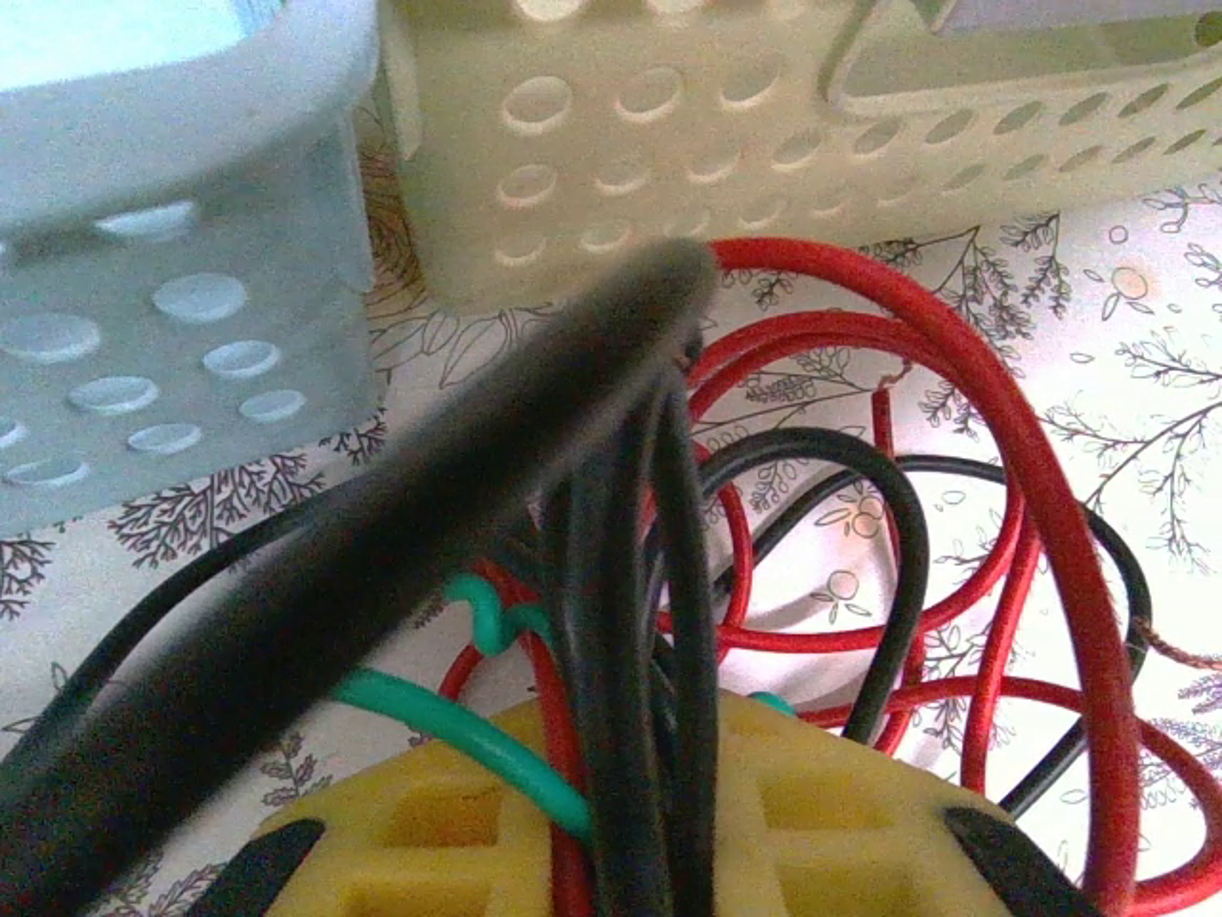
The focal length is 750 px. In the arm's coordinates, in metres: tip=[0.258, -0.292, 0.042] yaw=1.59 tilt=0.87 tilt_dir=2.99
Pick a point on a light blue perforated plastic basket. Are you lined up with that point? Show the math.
Light blue perforated plastic basket: pixel (188, 268)
Going straight down, the gripper lands at: (631, 732)
Gap right in the image ≈ -0.050 m
Gap up in the image ≈ 0.041 m
Image right, in the arm's axes = (cos(yaw), sin(yaw)) = (cos(1.59), sin(1.59)) = (-0.019, 1.000)
Image up, in the arm's axes = (-sin(yaw), cos(yaw)) = (-1.000, -0.019)
Move = gap right * image right + gap up * image up = -0.050 * (-0.019, 1.000) + 0.041 * (-1.000, -0.019) = (-0.040, -0.051) m
Target = tip + move = (0.258, -0.292) + (-0.040, -0.051) = (0.218, -0.343) m
Length of the move = sqrt((-0.040)^2 + (-0.051)^2) = 0.065 m
Lined up (within 0.02 m)? 0.065 >= 0.02, so no
